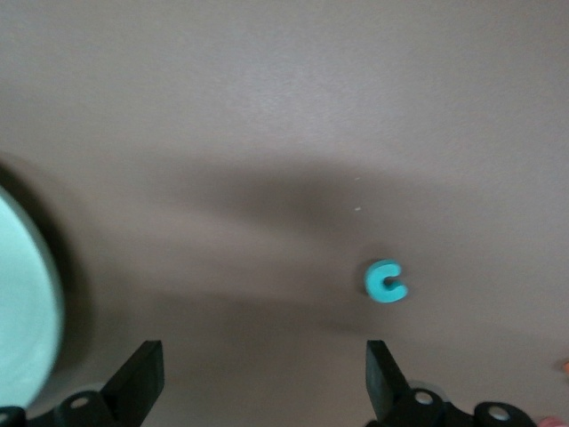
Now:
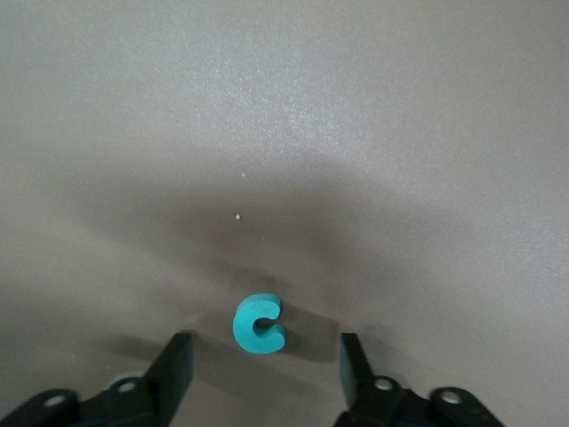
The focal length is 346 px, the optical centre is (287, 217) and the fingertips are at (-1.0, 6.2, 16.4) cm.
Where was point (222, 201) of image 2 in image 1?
[343, 199]
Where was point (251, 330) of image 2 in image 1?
[380, 286]
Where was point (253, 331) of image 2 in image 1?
[382, 287]
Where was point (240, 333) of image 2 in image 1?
[373, 289]
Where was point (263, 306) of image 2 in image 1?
[387, 268]
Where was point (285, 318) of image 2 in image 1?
[403, 274]
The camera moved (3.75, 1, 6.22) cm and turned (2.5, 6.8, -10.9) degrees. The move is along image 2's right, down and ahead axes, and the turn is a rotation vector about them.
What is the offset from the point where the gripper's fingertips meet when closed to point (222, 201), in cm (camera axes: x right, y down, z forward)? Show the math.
Same point in image 1: (343, 199)
Lens distortion: small
With the camera's turn undone = (343, 199) rotated by (-2.5, -6.8, 10.9) degrees = (303, 221)
Parallax in x = 303 − 222 = 81 px
Pixels from centre = 303 − 287 = 16 px
Depth = (focal length × move right − pixels from centre × move ahead) ÷ parallax = (346 × 3.75 − 16 × 6.22) ÷ 81 = (1297.5 − 99.52) ÷ 81 = 1197.98 ÷ 81 = 14.8 cm
Right of the camera = (x − centre x) × depth ÷ focal length = (222 − 287) × 14.8 ÷ 346 = -2.8 cm
Down from the camera = (y − centre y) × depth ÷ focal length = (201 − 217) × 14.8 ÷ 346 = -0.7 cm
Offset = (right, down, depth) − fingertips = (-2.8, -0.7, 14.8) − (-1.0, 6.2, 16.4) = (-1.8, -6.9, -1.6) cm
Would the fingertips close on that exact spot? no
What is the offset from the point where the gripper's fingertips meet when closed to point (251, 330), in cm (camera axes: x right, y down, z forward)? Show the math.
Same point in image 1: (380, 286)
Lens distortion: small
With the camera's turn undone = (380, 286) rotated by (-2.5, -6.8, 10.9) degrees = (322, 312)
Parallax in x = 322 − 251 = 71 px
Pixels from centre = 322 − 287 = 35 px
Depth = (focal length × move right − pixels from centre × move ahead) ÷ parallax = (346 × 3.75 − 35 × 6.22) ÷ 71 = (1297.5 − 217.7) ÷ 71 = 1079.8 ÷ 71 = 15.2 cm
Right of the camera = (x − centre x) × depth ÷ focal length = (251 − 287) × 15.2 ÷ 346 = -1.6 cm
Down from the camera = (y − centre y) × depth ÷ focal length = (330 − 217) × 15.2 ÷ 346 = 5.0 cm
Offset = (right, down, depth) − fingertips = (-1.6, 5.0, 15.2) − (-1.0, 6.2, 16.4) = (-0.6, -1.2, -1.2) cm
Would the fingertips close on that exact spot? maybe
